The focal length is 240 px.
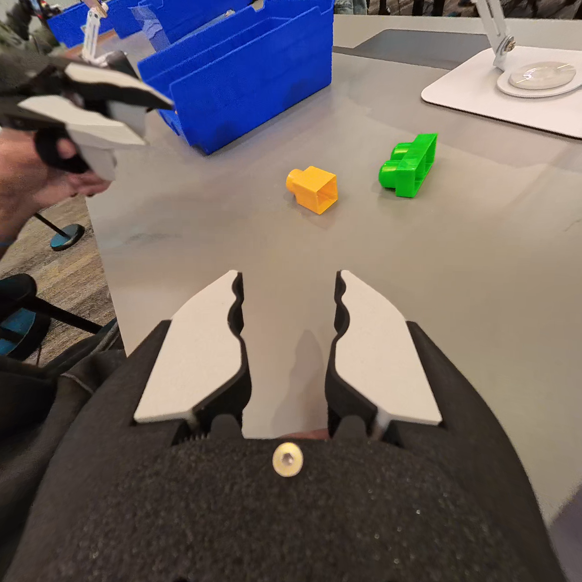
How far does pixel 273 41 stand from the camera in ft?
1.139

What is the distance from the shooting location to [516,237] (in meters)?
0.208

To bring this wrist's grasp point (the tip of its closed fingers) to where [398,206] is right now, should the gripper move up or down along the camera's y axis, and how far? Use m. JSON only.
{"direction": "up", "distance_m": 0.078}

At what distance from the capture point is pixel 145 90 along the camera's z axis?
24.1 cm

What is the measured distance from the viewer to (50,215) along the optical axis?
6.671 ft

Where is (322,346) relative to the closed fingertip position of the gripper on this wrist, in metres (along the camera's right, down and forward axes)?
(0.026, 0.054, 0.054)

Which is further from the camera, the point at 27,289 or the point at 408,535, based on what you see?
the point at 27,289

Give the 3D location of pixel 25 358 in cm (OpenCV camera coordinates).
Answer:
(-136.7, 34.7, 125.6)

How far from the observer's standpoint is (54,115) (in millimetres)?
198

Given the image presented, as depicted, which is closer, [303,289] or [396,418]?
[396,418]

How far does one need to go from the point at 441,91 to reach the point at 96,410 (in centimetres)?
49.3

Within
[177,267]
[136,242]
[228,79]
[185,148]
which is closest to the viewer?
[177,267]

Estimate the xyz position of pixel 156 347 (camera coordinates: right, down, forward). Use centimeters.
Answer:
(-4.3, 1.8, 7.9)

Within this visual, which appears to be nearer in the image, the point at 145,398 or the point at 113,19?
the point at 145,398

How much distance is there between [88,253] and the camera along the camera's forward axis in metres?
1.623

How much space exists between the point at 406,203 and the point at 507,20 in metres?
0.466

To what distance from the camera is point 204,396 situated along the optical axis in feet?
0.212

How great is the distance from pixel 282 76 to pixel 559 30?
0.412 metres

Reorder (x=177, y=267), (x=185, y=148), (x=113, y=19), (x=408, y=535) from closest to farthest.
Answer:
1. (x=408, y=535)
2. (x=177, y=267)
3. (x=185, y=148)
4. (x=113, y=19)

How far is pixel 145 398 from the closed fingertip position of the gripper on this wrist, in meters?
0.096

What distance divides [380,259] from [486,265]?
0.082 metres

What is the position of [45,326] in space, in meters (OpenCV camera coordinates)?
(-1.330, 0.195, 1.324)

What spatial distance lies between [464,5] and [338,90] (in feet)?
10.983

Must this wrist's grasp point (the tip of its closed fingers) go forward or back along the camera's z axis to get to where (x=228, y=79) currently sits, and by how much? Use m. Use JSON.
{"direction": "forward", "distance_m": 0.206}

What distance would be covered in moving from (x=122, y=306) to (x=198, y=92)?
306 millimetres

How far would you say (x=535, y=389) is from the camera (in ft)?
0.499

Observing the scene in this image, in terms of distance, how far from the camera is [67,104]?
207mm
